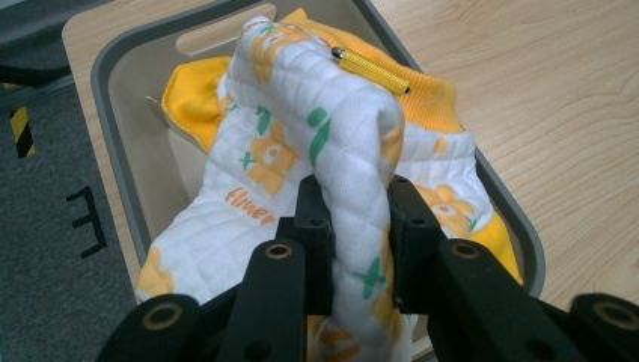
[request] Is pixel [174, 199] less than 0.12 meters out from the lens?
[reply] Nope
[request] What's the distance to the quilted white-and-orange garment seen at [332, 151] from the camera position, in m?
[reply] 0.084 meters
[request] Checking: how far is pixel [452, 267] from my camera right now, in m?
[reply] 0.067 meters
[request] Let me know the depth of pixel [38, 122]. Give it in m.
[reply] 1.028 meters
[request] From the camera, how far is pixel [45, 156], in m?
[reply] 0.987 meters
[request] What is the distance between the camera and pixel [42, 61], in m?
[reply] 1.112 meters
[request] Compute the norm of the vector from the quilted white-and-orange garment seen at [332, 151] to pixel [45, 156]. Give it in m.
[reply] 1.233 meters
